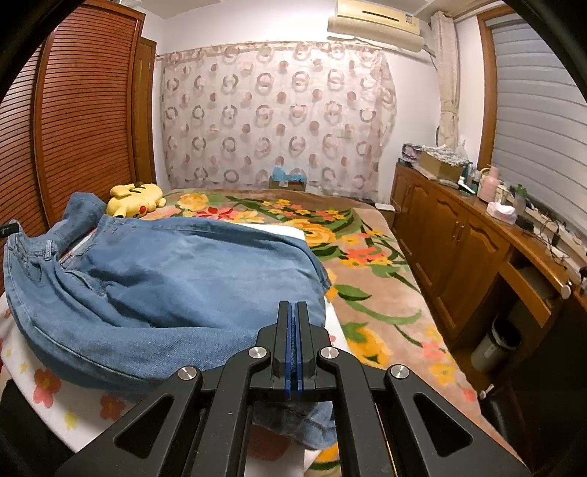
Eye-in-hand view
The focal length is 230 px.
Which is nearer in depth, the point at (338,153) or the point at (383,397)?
The point at (383,397)
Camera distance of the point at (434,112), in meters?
Approximately 1.58 m
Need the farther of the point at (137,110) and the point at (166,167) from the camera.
The point at (166,167)
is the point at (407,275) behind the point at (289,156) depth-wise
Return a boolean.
False
